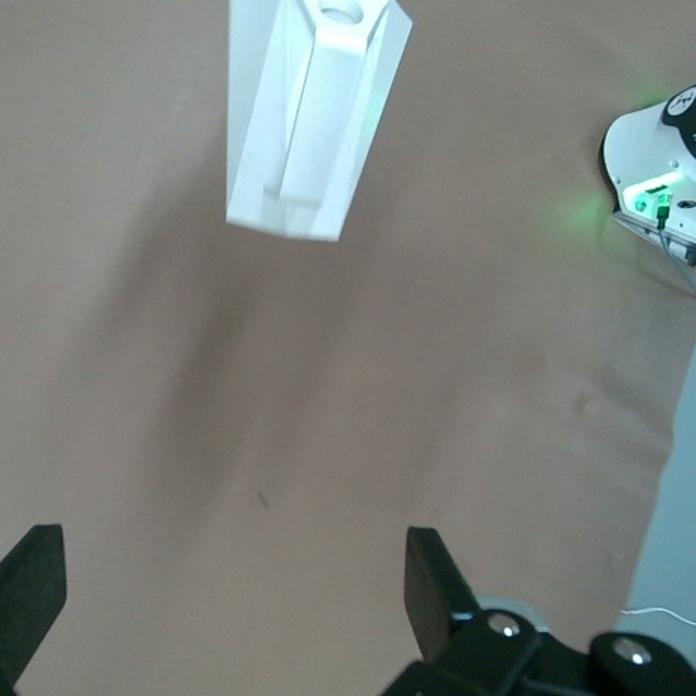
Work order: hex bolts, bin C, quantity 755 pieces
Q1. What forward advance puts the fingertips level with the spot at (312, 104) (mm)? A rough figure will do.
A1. 164 millimeters

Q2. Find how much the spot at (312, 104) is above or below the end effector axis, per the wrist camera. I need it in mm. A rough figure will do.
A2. up by 177 millimeters

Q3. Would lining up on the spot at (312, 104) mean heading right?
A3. yes

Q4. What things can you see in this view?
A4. I can see a white angular object, a white device with a glowing green light and a cable, black gripper parts, and a brownish surface.

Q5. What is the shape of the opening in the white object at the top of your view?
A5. Round

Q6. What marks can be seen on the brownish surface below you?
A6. Soft, blurry shadows

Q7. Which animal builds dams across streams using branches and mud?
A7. Beavers build dams across streams using branches and mud.

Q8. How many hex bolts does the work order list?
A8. The work order lists 755 hex bolts.

